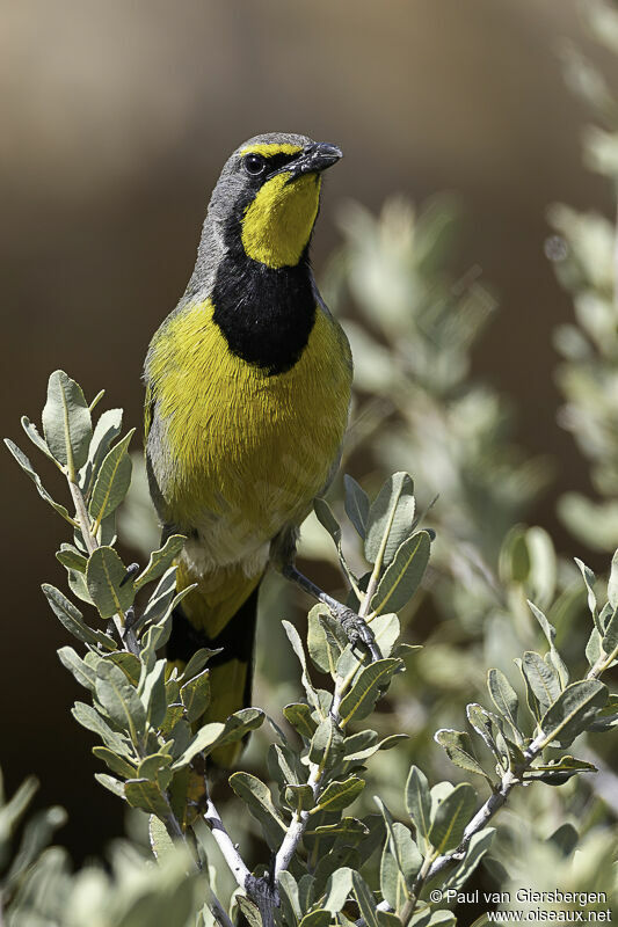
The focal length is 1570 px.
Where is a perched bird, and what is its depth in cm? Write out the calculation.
Position in the image: (247, 401)
Opposite edges: (215, 758), (275, 137)
Span in the image = sqrt((275 - 215)^2 + (758 - 137)^2) = 624 px
Actual span ≈ 19.5 cm
Distance from the camera = focal length * actual span / span in the image = 1570 * 19.5 / 624 = 49.1 cm
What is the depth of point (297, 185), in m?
0.494
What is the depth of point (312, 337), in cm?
48.0
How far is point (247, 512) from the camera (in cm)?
49.2
